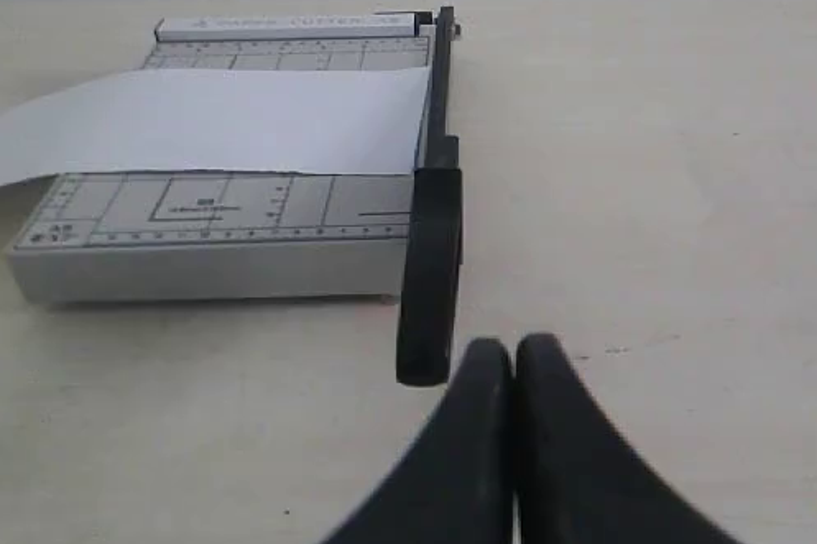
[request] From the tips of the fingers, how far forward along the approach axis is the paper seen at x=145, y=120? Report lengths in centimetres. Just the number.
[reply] 32.9
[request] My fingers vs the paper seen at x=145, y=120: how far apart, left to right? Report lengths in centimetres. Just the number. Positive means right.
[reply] -19.7
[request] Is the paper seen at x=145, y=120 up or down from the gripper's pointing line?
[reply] down
